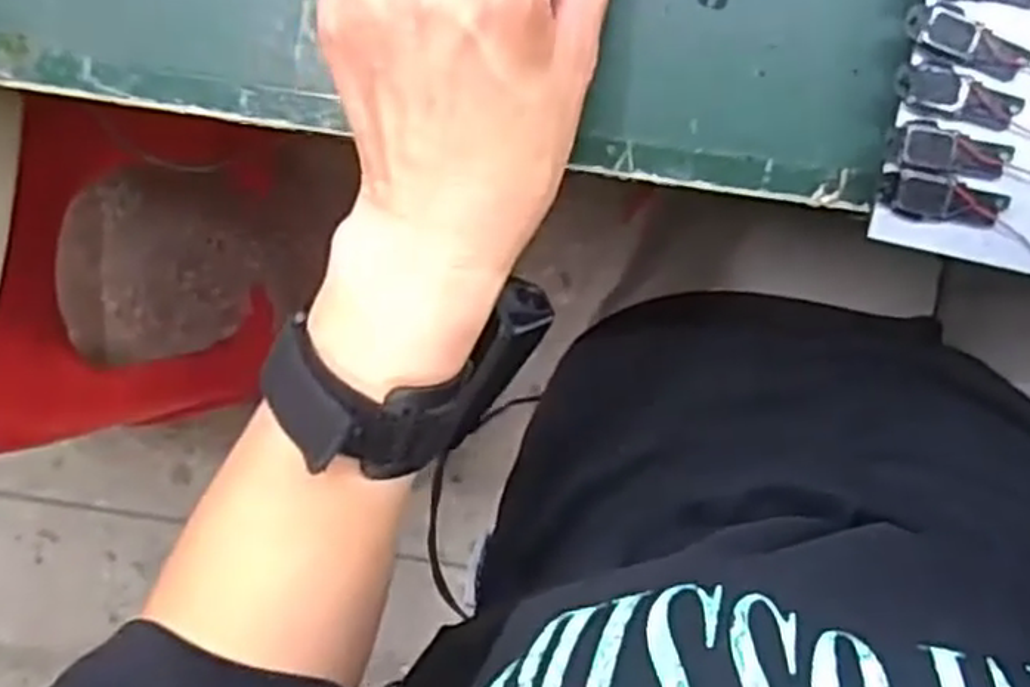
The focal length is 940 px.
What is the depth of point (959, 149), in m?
0.299
